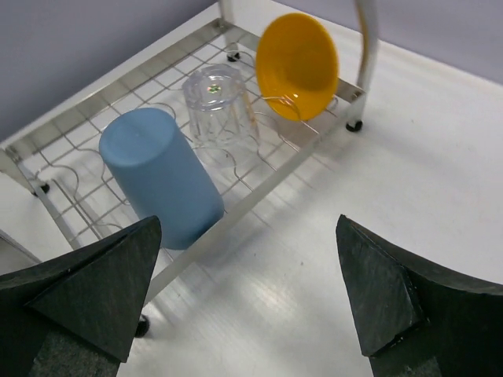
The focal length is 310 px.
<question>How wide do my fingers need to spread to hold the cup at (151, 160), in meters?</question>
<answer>About 0.067 meters</answer>
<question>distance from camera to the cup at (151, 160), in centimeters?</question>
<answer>About 22.5 centimeters</answer>
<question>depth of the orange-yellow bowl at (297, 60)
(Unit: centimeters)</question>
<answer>About 41.0 centimeters</answer>
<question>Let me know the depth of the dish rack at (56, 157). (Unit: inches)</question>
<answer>About 18.5 inches</answer>
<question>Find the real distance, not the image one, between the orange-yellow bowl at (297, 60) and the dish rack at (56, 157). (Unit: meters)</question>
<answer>About 0.387 meters</answer>
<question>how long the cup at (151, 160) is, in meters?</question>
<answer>About 0.129 meters</answer>
